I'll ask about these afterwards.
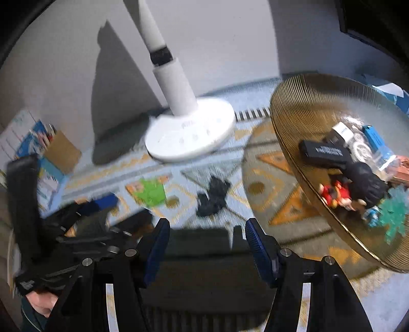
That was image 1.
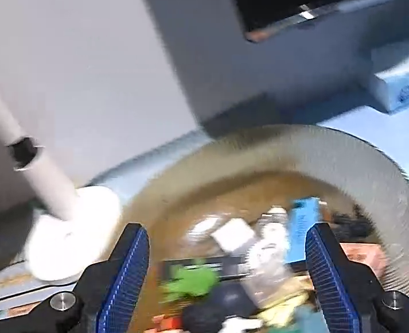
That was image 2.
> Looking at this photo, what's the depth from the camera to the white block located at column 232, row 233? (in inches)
12.9
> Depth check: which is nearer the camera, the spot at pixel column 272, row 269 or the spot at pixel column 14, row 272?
spot at pixel column 272, row 269
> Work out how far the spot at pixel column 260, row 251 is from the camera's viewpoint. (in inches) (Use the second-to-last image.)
3.2
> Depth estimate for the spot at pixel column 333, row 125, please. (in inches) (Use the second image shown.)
16.7
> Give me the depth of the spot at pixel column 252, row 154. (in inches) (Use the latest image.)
14.3
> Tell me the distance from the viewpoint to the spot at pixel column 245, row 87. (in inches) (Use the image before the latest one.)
10.8
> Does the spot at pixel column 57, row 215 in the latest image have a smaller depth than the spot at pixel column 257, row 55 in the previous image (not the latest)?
No.
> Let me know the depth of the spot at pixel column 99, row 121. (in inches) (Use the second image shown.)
18.2
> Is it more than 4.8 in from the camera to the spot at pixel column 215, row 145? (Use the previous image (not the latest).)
Yes.
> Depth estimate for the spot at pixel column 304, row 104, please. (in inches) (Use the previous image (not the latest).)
6.4
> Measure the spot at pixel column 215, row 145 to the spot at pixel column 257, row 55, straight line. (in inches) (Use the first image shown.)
8.4
